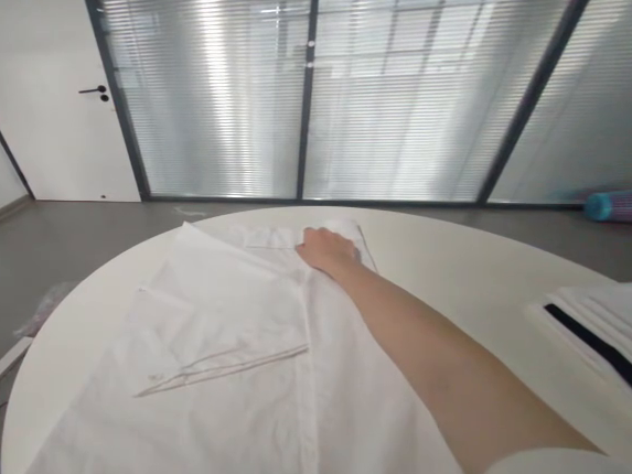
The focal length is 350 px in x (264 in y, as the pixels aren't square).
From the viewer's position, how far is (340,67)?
5.887 meters

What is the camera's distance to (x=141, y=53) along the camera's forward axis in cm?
203.7

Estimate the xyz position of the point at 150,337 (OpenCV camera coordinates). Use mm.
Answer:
(-207, 170, 411)

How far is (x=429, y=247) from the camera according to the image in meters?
0.662

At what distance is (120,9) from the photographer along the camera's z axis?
1.549 metres

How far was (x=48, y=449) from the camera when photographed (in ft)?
0.929

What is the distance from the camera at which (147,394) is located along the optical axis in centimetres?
34.8

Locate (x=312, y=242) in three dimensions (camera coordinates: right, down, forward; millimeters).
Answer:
(-9, 12, 580)

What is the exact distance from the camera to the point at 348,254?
56.7cm

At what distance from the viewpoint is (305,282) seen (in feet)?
1.731

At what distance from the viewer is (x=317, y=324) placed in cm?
44.9
